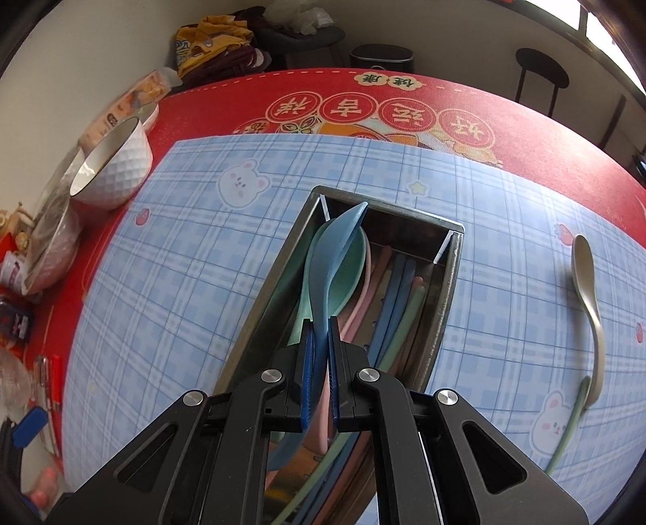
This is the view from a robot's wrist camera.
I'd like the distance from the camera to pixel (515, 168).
0.184m
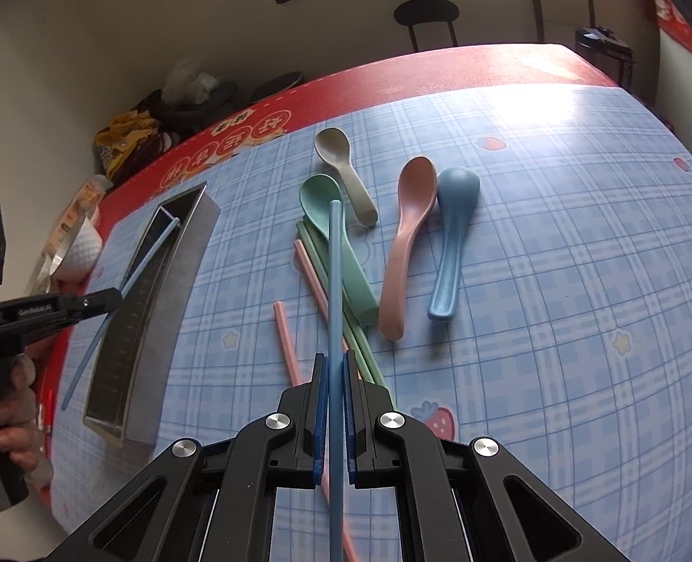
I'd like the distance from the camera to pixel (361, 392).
0.092m
